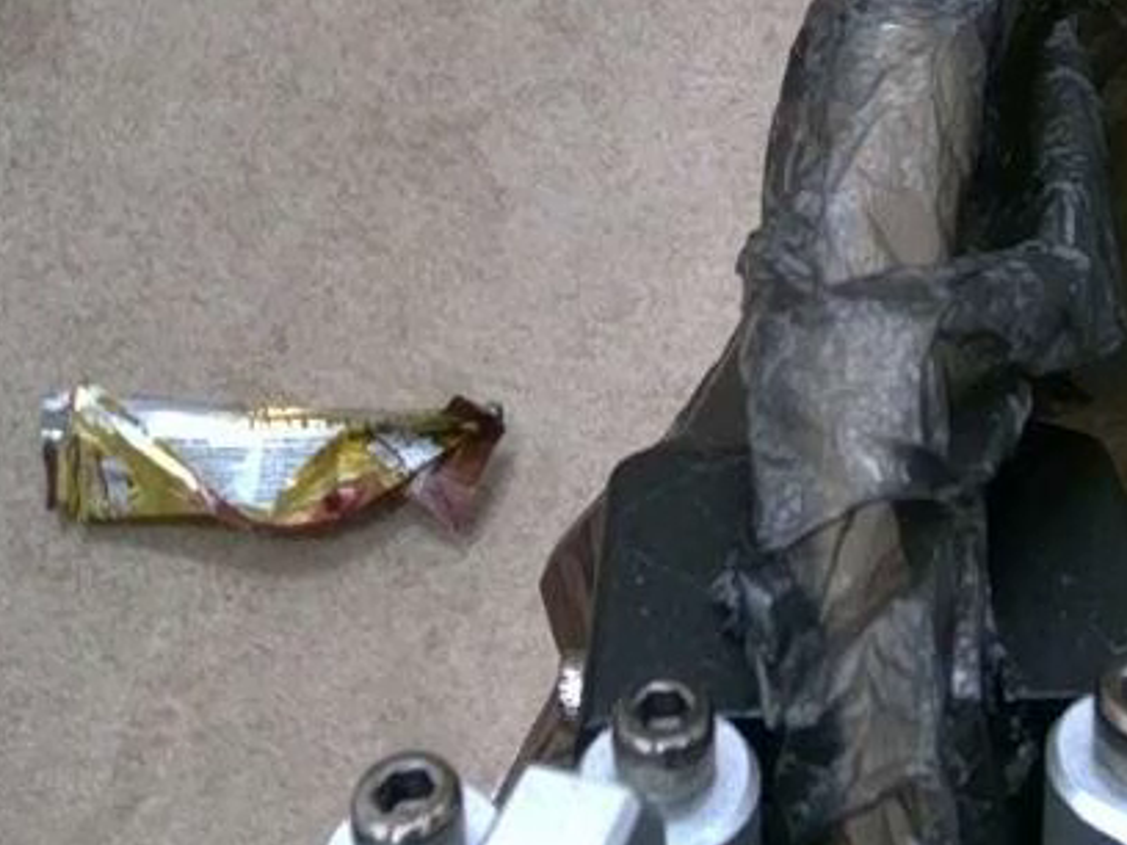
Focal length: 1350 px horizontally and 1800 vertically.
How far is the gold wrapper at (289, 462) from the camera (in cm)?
54.7
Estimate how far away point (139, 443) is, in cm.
54.6
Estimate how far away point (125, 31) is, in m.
0.72
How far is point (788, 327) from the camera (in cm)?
12.6
